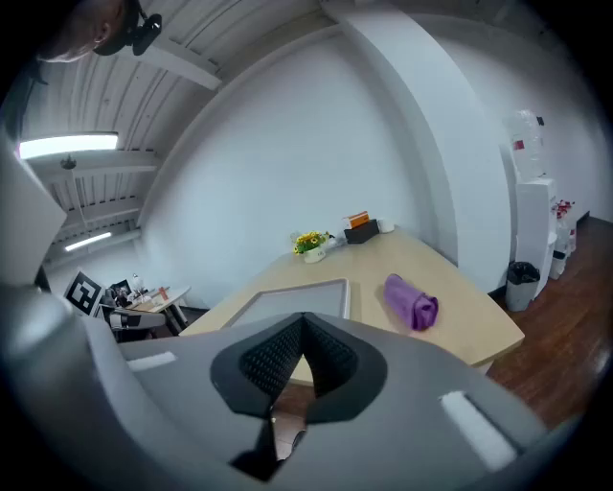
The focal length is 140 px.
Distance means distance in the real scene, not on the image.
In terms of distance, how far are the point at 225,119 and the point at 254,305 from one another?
173.2cm

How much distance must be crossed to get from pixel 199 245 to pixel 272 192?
4.368 ft

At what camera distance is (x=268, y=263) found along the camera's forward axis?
1.408 metres

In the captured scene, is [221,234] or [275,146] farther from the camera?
[221,234]

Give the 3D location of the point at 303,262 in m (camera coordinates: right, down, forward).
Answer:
(-0.018, 0.121, 0.896)

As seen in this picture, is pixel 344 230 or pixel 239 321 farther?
pixel 344 230

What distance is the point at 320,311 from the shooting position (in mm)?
366

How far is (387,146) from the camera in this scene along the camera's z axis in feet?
2.846

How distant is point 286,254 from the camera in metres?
1.241

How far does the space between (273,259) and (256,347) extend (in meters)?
1.354

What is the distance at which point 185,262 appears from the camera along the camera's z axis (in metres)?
1.925

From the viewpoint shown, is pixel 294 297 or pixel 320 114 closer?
pixel 294 297

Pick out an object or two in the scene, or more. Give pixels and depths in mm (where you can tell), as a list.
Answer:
- cloth (412,302)
- tray (298,300): 453 mm

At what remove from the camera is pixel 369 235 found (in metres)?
0.922

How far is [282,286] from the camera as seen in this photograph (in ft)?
2.103

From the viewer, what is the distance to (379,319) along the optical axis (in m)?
0.281

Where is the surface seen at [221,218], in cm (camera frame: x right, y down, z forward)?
(-91.9, -27.0, 143.3)

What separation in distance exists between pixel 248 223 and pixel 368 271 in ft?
3.913
